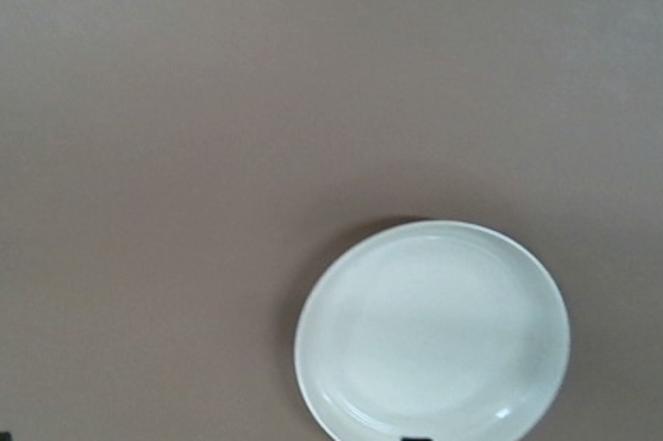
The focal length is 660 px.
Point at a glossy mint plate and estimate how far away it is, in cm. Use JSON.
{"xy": [433, 333], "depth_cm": 49.2}
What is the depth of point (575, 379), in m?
0.501
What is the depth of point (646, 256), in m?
0.478
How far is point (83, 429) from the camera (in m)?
0.522
